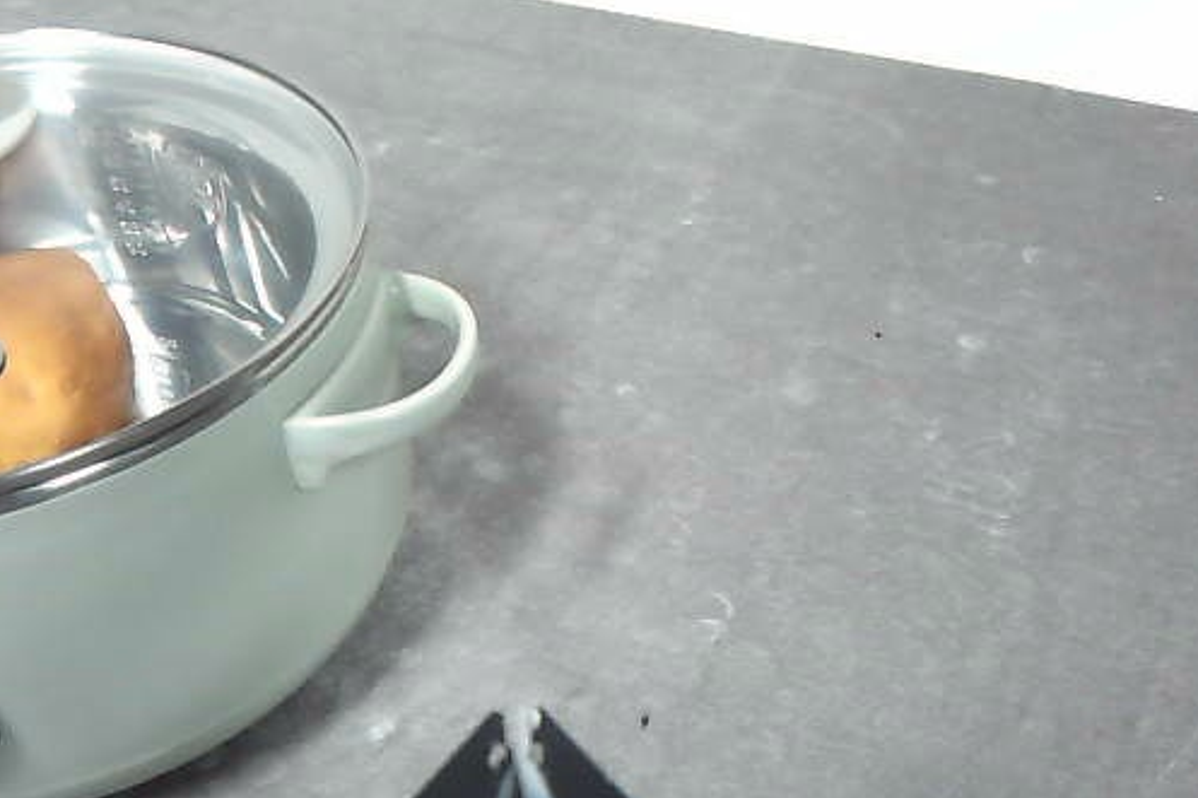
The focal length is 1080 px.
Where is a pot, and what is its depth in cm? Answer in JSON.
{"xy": [25, 640], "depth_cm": 25.7}
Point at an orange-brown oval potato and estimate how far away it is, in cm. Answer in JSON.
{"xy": [61, 394], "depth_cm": 32.4}
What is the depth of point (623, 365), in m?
0.48
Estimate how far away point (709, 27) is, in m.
0.72
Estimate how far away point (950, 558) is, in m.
0.40
